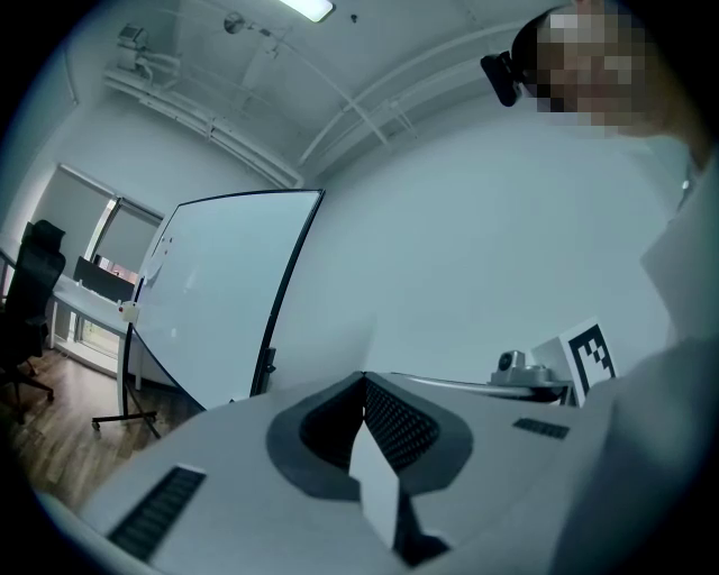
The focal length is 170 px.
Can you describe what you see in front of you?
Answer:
This is a wide fisheye view of a pale room with pipes along the ceiling, a whiteboard on a wheeled stand and a desk with an office chair by the windows. A person whose face is blurred leans in at the upper right, with a black-and-white square marker below them. The light-coloured gripper with dark textured fingers fills the bottom of the view.
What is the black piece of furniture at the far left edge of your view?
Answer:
An office chair
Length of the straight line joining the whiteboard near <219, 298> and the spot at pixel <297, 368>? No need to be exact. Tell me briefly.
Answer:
My estimate is 913mm.
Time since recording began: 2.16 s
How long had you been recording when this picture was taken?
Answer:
I had been recording for 2.16 s.
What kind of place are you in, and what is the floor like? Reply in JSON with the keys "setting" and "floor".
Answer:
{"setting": "indoor office or lab room", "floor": "brown wood-look planks"}
